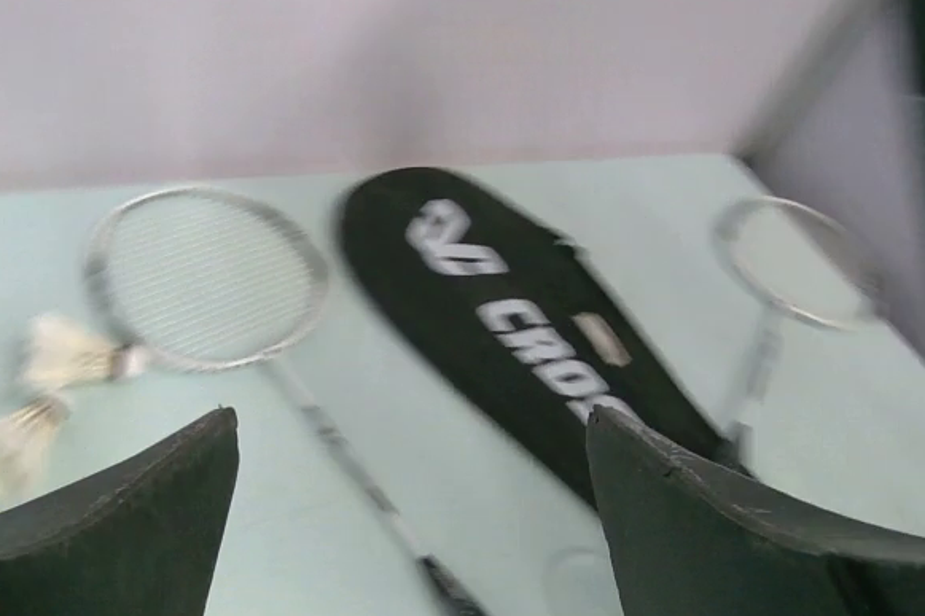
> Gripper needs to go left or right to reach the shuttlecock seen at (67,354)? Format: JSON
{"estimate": "left"}
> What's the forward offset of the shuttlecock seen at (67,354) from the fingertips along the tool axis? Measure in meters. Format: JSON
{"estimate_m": 0.216}
